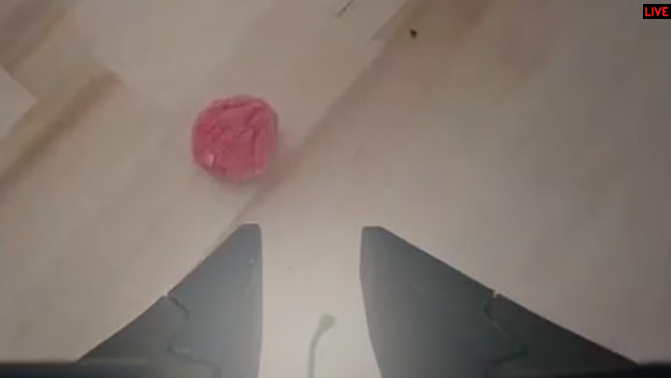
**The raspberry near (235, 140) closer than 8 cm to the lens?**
No.

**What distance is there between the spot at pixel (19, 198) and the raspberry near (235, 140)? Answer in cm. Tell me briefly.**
8.8 cm

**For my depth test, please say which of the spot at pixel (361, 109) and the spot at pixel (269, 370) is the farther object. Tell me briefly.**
The spot at pixel (361, 109) is more distant.

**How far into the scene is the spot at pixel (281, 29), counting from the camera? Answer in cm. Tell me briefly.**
About 20.2 cm from the camera.

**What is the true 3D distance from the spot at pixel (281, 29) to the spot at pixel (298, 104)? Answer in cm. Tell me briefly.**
Looks like 3.3 cm.

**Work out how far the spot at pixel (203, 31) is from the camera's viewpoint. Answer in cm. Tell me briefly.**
Close to 20.4 cm.

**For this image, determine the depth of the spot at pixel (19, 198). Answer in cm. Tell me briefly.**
Approximately 18.7 cm.

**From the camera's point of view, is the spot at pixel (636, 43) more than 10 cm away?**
Yes.

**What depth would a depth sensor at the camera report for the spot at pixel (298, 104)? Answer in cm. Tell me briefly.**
Estimated at 19.1 cm.

